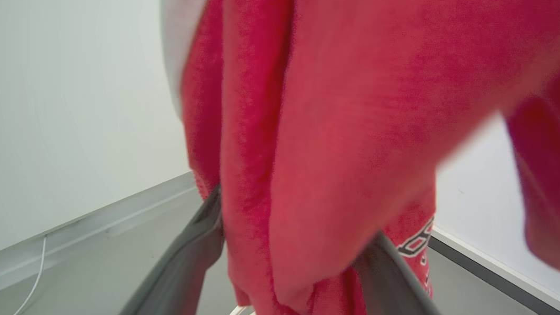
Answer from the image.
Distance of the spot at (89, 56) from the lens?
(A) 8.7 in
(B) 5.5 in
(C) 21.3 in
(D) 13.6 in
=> (C) 21.3 in
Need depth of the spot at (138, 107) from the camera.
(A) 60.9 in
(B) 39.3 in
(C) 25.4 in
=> (C) 25.4 in
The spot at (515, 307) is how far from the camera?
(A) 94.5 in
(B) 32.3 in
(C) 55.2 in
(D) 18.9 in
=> (D) 18.9 in
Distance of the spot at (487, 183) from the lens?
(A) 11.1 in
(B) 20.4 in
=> (B) 20.4 in
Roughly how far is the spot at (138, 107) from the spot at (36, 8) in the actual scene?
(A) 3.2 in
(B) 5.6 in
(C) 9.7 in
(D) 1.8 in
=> (C) 9.7 in
